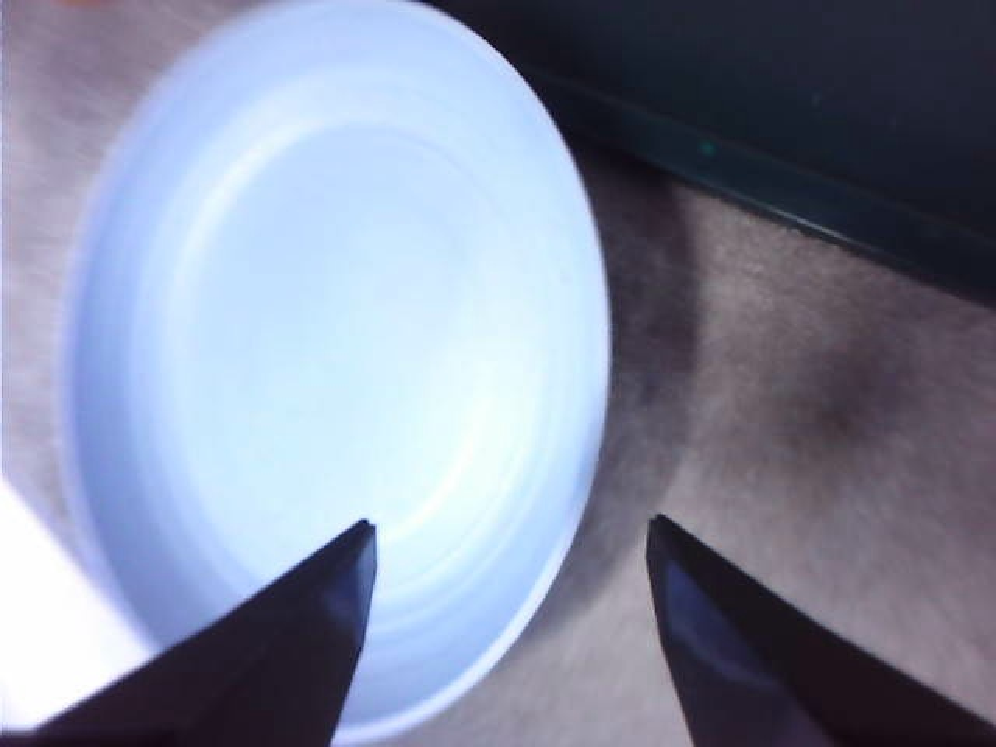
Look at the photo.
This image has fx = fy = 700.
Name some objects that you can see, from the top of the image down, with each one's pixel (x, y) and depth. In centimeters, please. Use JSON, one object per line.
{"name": "white oval plate", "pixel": [343, 265], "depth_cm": 21.6}
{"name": "white plastic object", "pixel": [63, 640], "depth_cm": 28.0}

